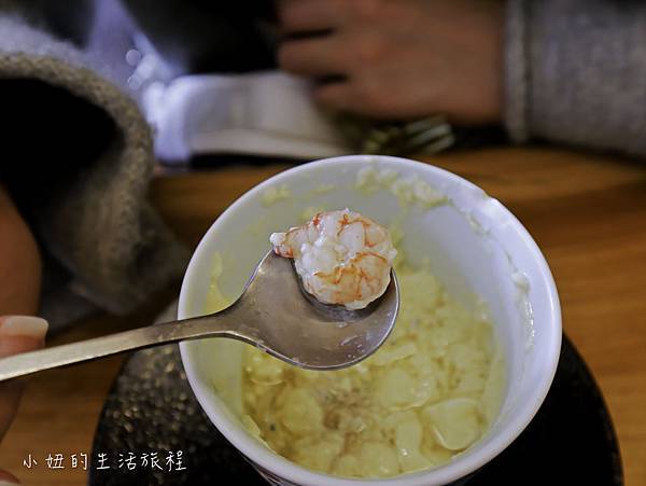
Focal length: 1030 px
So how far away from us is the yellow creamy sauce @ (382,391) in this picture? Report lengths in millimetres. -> Approx. 234 mm.
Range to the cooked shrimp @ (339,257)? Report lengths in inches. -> Approx. 8.4 in.
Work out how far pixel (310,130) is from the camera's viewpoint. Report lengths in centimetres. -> Approx. 31.3 cm.
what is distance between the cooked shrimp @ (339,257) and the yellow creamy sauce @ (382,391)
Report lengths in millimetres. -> Approx. 38 mm.
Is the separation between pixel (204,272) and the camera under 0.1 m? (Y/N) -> N.
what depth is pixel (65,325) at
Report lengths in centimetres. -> Approx. 26.1 cm.
